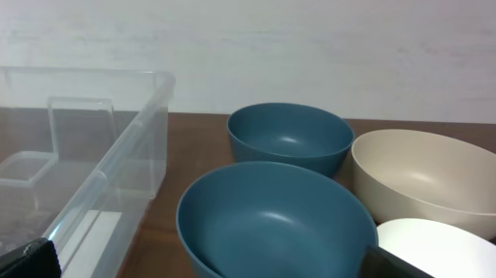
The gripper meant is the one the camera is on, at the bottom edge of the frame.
Where is the white bowl seen at [427, 177] left-right relative to the gripper fingers, and how far? Tell me briefly.
Answer:
292 mm to the right or so.
Where is the blue bowl seen at [277, 229] left-right relative to the gripper fingers, and how far? Tell me briefly.
Answer:
77 mm to the right or so.
Along the gripper's pointing direction, how far is the fingertip plane from the blue bowl seen at [277, 229]? Tell me briefly.
Answer:
201 mm in the pointing direction.
From this vantage point, how far off is the white bowl seen at [427, 177]? Tell me briefly.
Answer:
410 mm from the camera.
